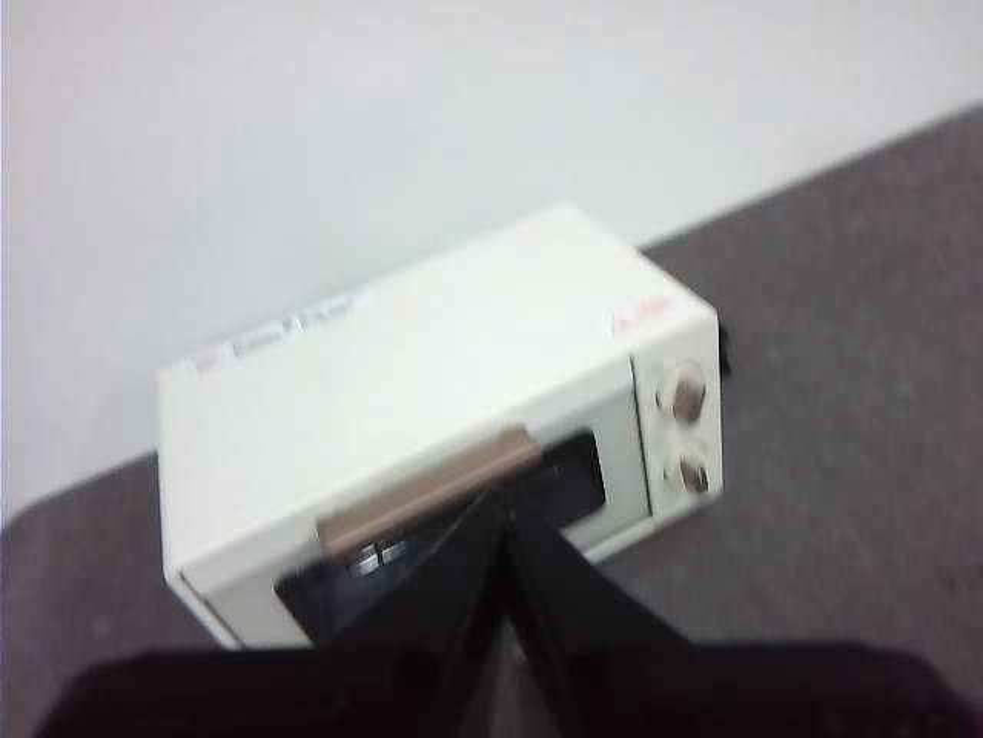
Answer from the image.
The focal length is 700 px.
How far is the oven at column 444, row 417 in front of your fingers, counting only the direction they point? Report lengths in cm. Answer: 28.3
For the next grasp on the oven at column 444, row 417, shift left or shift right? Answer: left
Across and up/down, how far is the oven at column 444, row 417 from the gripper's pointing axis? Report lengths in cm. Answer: left 3.7, then down 10.5
